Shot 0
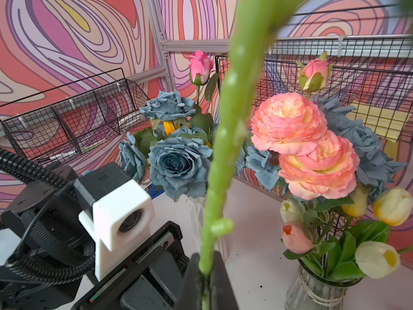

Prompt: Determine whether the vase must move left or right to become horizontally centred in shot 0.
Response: left

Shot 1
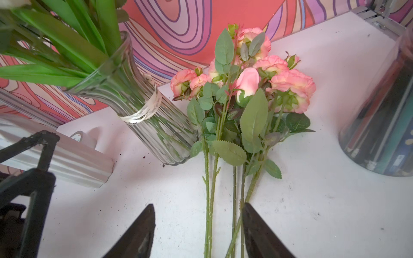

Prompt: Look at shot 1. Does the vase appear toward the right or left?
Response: left

